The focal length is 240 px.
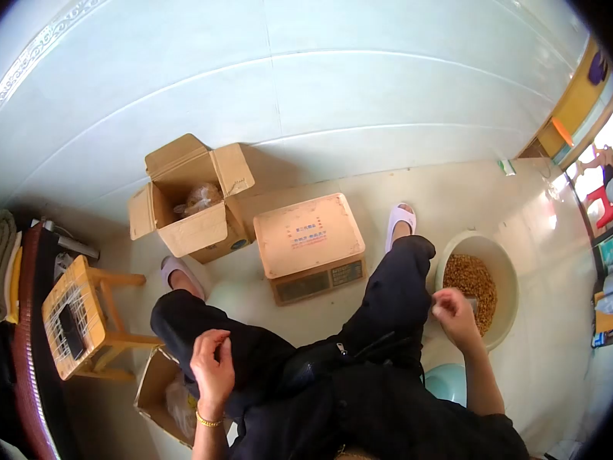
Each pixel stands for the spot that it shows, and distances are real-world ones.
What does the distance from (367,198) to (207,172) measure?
2.147ft

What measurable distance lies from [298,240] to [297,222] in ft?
0.20

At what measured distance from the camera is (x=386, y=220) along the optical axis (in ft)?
3.19

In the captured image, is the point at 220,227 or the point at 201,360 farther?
the point at 220,227

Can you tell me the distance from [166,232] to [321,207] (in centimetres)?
50.3

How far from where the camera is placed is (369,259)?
3.012ft

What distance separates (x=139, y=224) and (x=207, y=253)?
287 mm

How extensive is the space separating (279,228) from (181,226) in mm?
327

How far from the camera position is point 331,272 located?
30.54 inches

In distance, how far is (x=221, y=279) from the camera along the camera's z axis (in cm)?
84.4

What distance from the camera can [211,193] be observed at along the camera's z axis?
2.537 ft

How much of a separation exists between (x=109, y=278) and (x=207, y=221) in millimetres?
473

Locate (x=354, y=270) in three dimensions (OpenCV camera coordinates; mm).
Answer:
(162, 138, 788)

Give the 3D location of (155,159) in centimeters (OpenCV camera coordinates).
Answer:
(-45.6, -22.1, 59.3)

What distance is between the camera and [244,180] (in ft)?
2.01

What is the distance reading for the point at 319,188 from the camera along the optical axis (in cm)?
99.9

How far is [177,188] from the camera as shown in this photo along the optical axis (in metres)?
0.72

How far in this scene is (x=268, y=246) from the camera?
0.76m

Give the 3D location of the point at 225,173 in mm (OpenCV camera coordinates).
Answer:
(-226, -161, 627)
